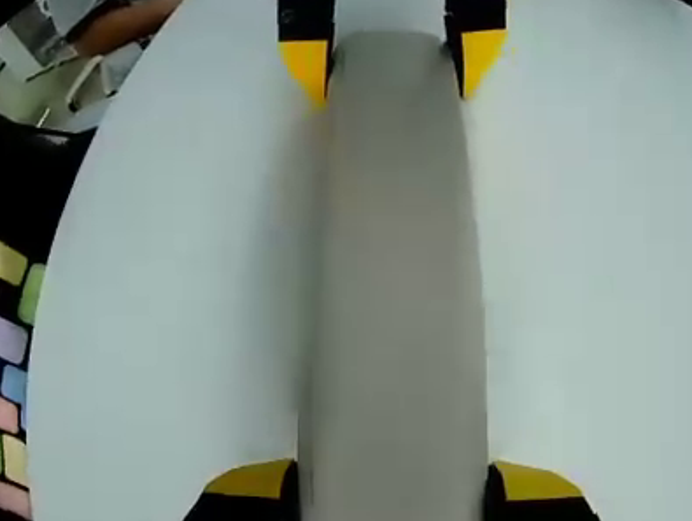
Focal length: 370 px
Input: Would you say the point at column 134, row 164 is behind the counter at pixel column 645, row 283, depth-wise, from the camera's view? (Y/N)
Output: Y
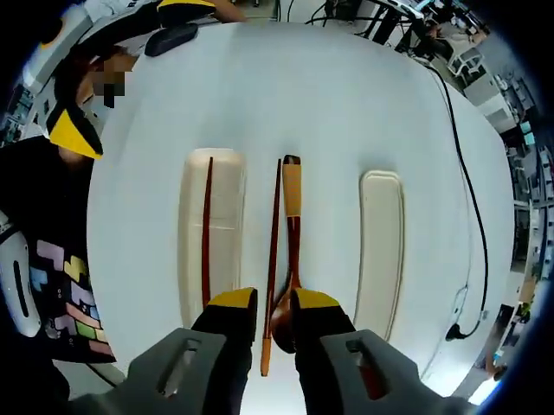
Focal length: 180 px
Input: Would you say the point at column 248, row 125 is behind the point at column 286, row 318, depth-wise, from the camera's view? (Y/N)
Output: Y
